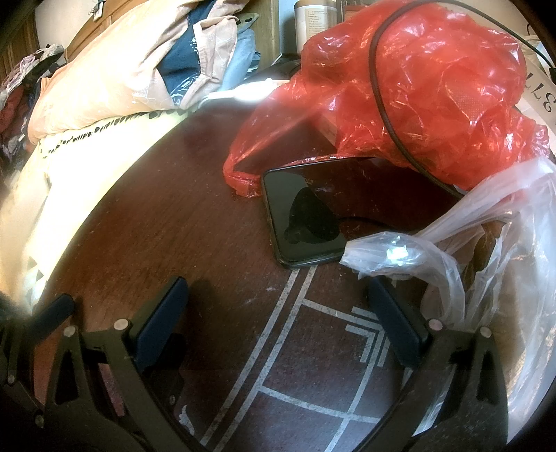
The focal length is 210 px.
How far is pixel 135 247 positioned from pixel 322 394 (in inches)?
6.00

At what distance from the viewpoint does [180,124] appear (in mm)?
228

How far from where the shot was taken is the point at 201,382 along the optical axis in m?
0.085

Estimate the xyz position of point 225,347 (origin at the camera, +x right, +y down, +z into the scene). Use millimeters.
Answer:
(-26, 66, 97)

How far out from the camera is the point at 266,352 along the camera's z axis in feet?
0.315

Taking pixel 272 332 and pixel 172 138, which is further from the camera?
pixel 172 138

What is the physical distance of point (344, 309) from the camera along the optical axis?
10.8 cm

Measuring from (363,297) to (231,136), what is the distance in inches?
7.33

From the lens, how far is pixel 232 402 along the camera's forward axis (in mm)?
79

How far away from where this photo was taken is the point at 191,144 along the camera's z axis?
199 millimetres

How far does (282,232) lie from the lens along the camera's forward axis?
0.424ft

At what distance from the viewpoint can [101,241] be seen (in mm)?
135

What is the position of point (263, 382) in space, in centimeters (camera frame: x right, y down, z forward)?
(-0.6, 8.1, 8.6)

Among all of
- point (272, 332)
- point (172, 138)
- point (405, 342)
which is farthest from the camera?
point (172, 138)

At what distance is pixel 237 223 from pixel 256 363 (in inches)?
3.49

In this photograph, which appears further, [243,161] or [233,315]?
[243,161]

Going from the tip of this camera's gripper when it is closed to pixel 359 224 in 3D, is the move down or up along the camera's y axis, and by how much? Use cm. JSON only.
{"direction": "up", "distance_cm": 3.5}

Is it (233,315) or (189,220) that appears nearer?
(233,315)

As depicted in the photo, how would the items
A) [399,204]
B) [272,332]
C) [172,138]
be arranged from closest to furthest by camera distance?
1. [272,332]
2. [399,204]
3. [172,138]

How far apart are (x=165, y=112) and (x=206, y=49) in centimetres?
12.8

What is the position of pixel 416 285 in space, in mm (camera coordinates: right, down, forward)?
(91, 41, 111)

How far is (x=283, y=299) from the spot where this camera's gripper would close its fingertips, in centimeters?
1.8

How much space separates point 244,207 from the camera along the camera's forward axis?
0.150 meters

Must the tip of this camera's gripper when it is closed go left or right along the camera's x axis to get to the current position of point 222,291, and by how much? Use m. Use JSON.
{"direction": "left", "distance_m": 0.030}

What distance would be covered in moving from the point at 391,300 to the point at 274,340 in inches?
2.44

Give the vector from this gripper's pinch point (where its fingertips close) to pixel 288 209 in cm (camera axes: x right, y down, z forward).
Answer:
(0.8, -4.5, 0.9)

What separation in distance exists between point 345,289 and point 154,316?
0.101 metres
